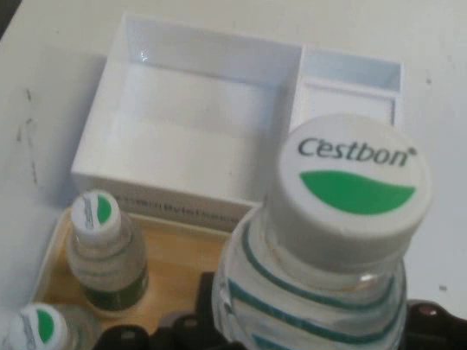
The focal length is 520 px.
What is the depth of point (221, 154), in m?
0.578
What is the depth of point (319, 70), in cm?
58.7
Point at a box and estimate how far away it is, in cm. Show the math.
Position in the image: (196, 107)
Edges: (221, 229), (256, 37)
Span in the image = sqrt((256 - 221)^2 + (229 - 37)^2) = 195 px
Actual span: about 21.0 cm
Depth = focal length * actual span / span in the image = 520 * 21.0 / 195 = 56.0 cm
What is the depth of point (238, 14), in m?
0.661
